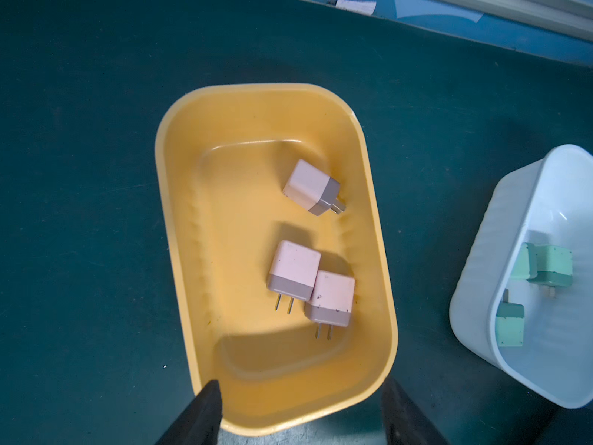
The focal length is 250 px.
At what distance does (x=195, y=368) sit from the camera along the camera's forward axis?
0.558 ft

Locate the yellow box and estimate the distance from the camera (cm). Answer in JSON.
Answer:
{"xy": [181, 193], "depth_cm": 20.3}

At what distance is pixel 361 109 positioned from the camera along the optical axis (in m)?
0.284

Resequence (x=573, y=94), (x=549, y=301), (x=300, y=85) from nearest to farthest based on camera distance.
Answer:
(x=300, y=85), (x=549, y=301), (x=573, y=94)

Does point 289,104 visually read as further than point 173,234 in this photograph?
Yes

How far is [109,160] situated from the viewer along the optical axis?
0.230 meters

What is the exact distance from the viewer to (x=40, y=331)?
0.208 m

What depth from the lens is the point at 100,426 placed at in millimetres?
209

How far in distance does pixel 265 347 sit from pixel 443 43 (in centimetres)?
39.5

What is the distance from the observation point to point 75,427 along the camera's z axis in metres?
0.206

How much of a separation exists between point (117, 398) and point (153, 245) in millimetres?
126

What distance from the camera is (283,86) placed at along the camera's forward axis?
0.670ft

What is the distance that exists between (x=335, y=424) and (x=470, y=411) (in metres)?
0.169

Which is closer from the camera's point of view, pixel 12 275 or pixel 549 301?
pixel 12 275

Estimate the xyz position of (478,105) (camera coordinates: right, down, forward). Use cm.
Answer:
(23.3, -13.9, 31.8)

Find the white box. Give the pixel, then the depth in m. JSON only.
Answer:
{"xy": [481, 270], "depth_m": 0.257}

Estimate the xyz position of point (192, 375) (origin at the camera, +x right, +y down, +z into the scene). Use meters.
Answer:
(-0.072, 0.099, 0.169)

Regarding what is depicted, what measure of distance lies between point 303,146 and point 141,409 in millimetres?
274

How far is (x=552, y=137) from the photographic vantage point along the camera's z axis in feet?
1.113
